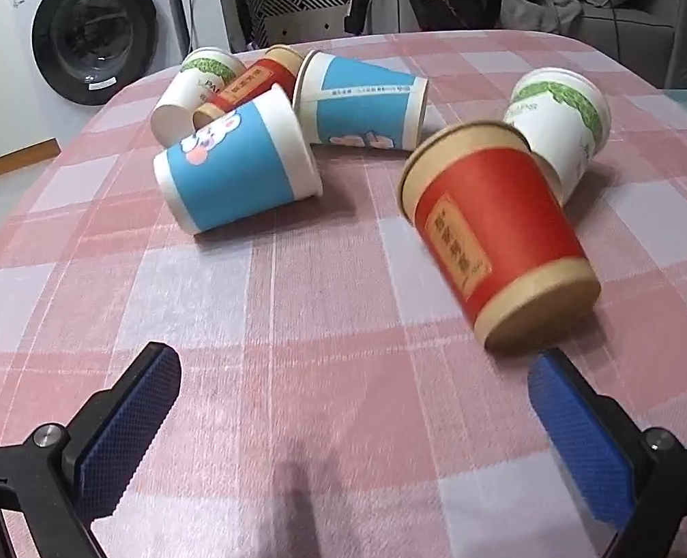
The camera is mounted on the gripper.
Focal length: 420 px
excess range of pixel (x=357, y=187) relative to pixel (x=501, y=405): 11 cm
farther one between pixel (x=61, y=120) and pixel (x=435, y=370): pixel (x=61, y=120)
far object pixel (x=680, y=155) vs pixel (x=67, y=297): pixel (x=680, y=155)
depth of pixel (x=168, y=306): 21 cm
pixel (x=680, y=155)–pixel (x=61, y=120) distance: 172 cm
estimated 3D distance, pixel (x=357, y=187) to pixel (x=168, y=306): 14 cm
d(pixel (x=501, y=405), pixel (x=435, y=370)): 3 cm
